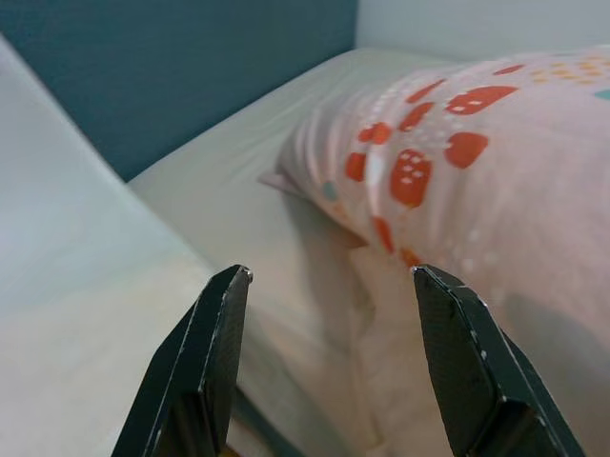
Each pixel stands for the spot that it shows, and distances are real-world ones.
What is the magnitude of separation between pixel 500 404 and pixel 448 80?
26.4cm

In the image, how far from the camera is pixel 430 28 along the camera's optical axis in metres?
0.876

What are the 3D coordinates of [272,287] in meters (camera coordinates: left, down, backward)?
(0.040, 0.065, -0.434)

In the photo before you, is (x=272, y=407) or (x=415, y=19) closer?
(x=272, y=407)

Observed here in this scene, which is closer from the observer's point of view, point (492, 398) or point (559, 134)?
point (492, 398)

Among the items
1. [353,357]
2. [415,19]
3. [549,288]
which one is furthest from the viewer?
[415,19]

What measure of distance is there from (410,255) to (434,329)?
13.4 cm

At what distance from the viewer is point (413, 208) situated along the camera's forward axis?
22.4cm

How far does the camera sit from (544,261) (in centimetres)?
13.8

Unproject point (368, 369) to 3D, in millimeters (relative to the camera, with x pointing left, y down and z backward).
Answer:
(-56, 131, -360)

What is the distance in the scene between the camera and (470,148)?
197mm

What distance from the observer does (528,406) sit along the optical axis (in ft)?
0.209

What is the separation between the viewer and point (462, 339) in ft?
0.260

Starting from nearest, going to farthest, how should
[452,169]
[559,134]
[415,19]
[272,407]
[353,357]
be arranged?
[559,134], [452,169], [353,357], [272,407], [415,19]

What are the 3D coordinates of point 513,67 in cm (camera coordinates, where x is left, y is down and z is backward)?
(-13.4, -10.5, -25.1)

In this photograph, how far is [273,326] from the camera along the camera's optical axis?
40.5cm

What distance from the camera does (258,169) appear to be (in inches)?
24.27

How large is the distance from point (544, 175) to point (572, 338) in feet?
0.221

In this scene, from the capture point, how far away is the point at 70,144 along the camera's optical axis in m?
0.459

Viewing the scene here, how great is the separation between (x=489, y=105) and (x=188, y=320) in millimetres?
198

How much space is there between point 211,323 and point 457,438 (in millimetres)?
56

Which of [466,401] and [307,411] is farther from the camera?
[307,411]

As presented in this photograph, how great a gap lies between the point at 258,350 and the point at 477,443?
36.1 centimetres
